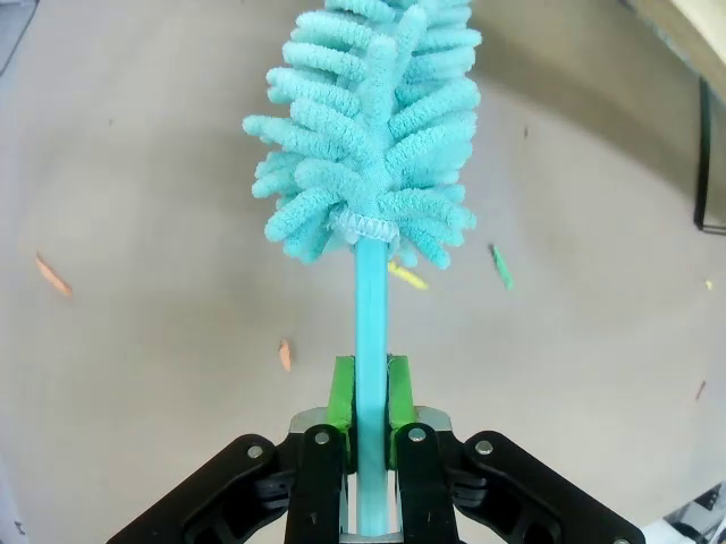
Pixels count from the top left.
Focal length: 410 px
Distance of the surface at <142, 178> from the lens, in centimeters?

Roughly 18.5 centimeters.

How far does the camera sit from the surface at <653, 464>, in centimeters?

39.7 centimeters, roughly.

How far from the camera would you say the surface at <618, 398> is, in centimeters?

Its depth is about 33.4 centimeters.

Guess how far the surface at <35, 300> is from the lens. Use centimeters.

17.7 centimeters, roughly.

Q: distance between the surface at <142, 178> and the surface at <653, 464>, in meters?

approx 0.604 meters

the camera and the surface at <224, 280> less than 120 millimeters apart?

no

